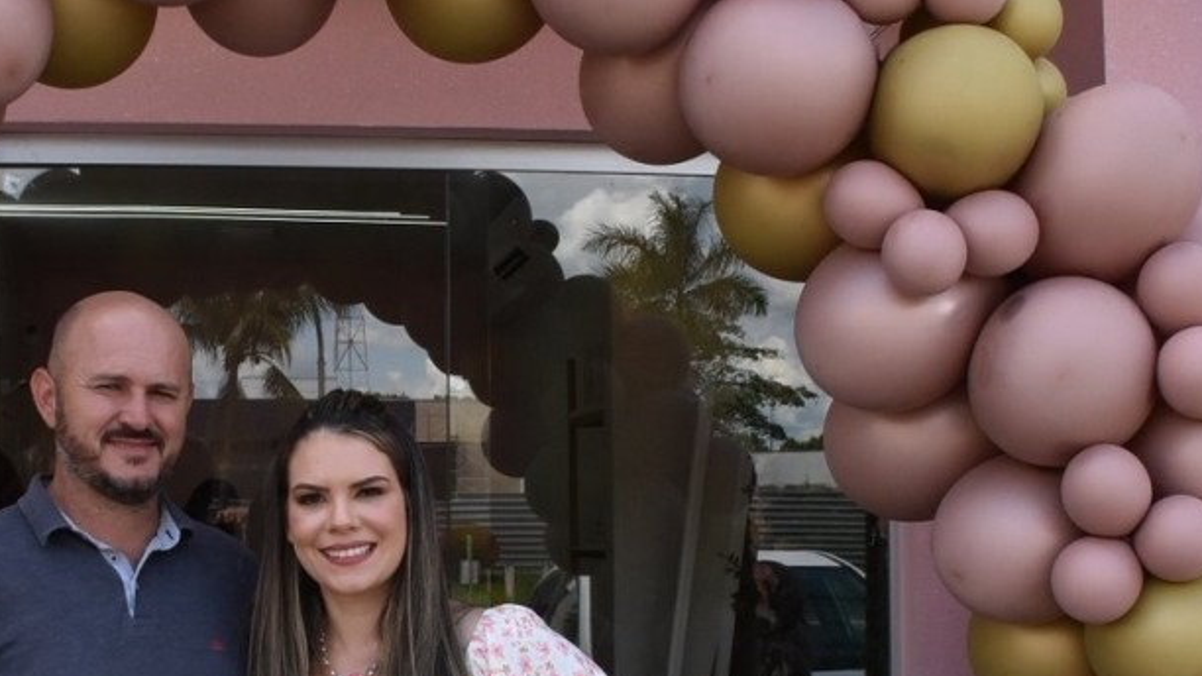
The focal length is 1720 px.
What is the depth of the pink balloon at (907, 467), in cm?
161.1
